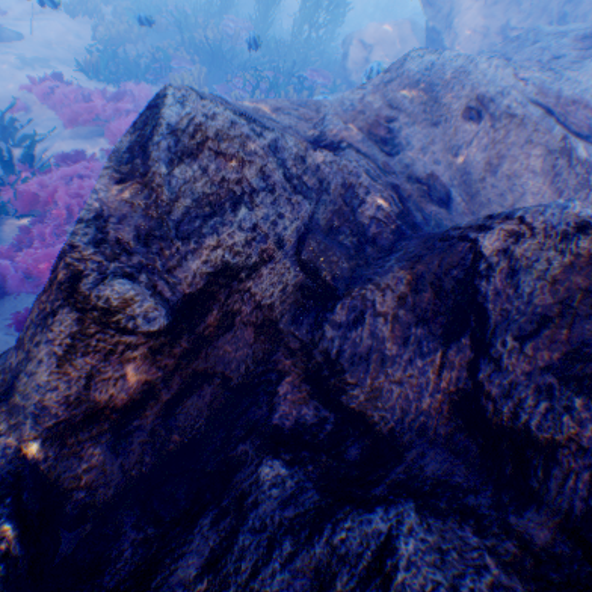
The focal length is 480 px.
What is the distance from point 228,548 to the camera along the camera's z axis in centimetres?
238

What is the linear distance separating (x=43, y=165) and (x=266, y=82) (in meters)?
7.19

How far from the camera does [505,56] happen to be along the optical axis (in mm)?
8475

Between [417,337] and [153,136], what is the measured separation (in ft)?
6.94

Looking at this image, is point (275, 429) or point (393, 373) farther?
point (393, 373)

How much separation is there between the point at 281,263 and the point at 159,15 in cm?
1762

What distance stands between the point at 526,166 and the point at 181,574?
4811 millimetres

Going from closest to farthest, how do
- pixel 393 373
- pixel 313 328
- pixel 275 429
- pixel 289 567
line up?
pixel 289 567
pixel 275 429
pixel 393 373
pixel 313 328

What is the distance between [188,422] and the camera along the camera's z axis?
10.9 feet

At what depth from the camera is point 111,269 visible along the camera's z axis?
2.57 meters

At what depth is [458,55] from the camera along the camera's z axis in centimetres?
565

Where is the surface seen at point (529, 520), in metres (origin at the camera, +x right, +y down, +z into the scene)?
(1.00, 0.96, 2.37)

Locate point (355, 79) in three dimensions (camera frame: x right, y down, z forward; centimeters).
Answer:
(188, -701, 1510)

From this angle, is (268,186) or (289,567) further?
(268,186)

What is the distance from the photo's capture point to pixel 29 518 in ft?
7.60

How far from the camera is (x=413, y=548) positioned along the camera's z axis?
7.50ft

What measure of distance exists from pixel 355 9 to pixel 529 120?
31.0 m

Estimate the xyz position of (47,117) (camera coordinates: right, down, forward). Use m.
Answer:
(-5.89, -4.24, 10.48)

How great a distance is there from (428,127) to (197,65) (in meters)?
10.7

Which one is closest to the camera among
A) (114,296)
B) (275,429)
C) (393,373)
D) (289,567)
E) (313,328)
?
(289,567)

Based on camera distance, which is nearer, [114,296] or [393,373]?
[114,296]

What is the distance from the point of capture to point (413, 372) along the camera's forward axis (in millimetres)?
3052

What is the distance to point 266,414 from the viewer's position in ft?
9.90
